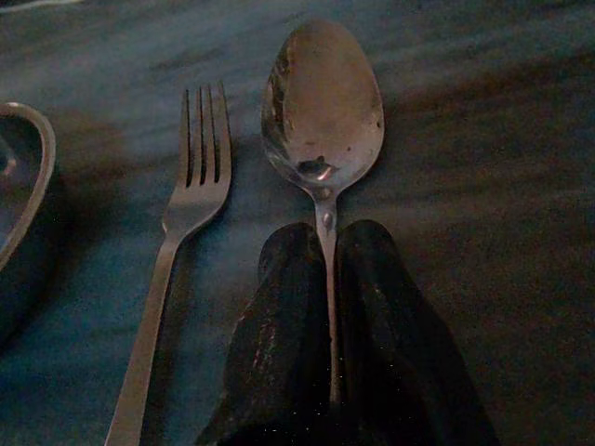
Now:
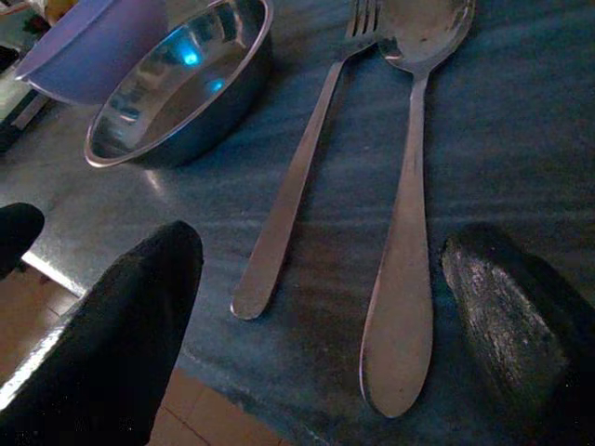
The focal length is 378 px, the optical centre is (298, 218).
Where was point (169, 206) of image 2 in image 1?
out of view
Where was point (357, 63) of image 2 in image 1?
[199, 240]
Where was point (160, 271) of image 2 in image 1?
on the gripper
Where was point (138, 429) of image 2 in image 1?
on the gripper
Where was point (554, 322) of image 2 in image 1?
on the gripper
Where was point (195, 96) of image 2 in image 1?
out of view
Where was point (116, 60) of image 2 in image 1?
out of view
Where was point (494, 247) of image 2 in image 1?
on the gripper
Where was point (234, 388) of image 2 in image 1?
out of view
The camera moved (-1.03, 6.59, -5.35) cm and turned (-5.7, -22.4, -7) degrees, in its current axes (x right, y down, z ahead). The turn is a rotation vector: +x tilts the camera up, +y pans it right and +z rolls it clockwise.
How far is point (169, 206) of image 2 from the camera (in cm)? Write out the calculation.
Match in image 1: out of view, so can't triangulate
Depth by eye ≈ 20.2 cm
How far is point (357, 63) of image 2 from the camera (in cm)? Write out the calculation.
Match in image 1: (199, 240)
Lens distortion: small
With the camera's turn undone = (199, 240) rotated by (5.7, 22.4, 7) degrees = (349, 199)
Parallax in y = 199 − 63 = 136 px
Pixels from centre = 199 − 218 = -19 px
Depth = (focal length × move down − pixels from centre × move ahead) ÷ parallax = (378 × 6.59 − (-19) × (-5.35)) ÷ 136 = (2491.02 − 101.65) ÷ 136 = 2389.37 ÷ 136 = 17.6 cm
